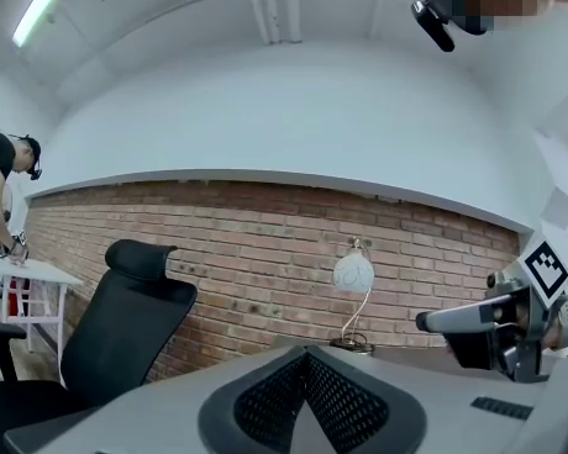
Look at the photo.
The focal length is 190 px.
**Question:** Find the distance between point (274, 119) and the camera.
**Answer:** Close to 92 cm.

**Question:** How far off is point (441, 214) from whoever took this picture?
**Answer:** Approximately 78 cm.

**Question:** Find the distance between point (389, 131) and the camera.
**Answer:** Roughly 81 cm from the viewpoint.

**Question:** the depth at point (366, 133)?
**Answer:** 82 cm, roughly.

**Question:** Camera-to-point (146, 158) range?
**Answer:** Maybe 100 cm.

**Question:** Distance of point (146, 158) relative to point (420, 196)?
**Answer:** Around 149 cm, point to point.

